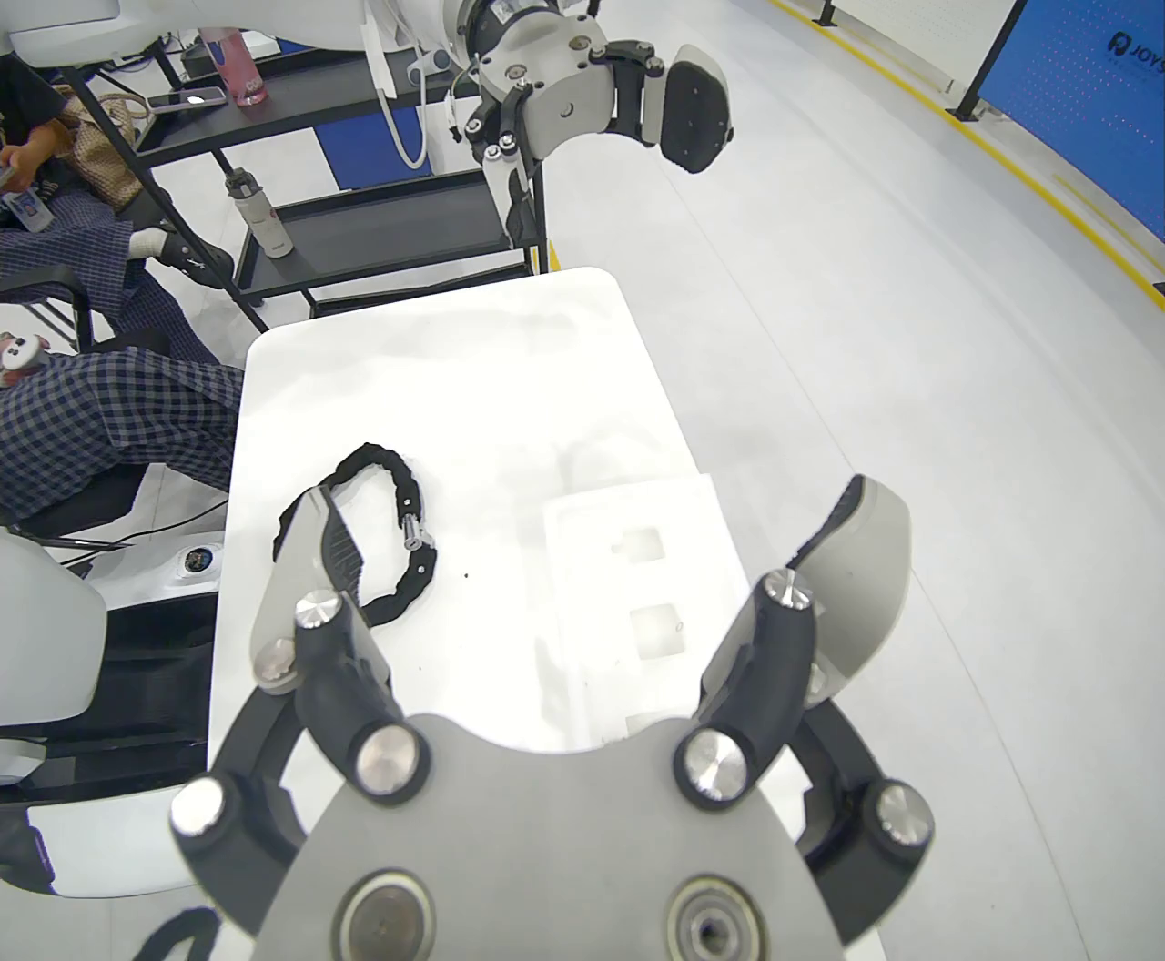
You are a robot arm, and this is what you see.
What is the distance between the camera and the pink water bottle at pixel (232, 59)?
781 mm

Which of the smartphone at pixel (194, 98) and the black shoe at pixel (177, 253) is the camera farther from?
the black shoe

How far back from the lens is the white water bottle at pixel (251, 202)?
974 mm

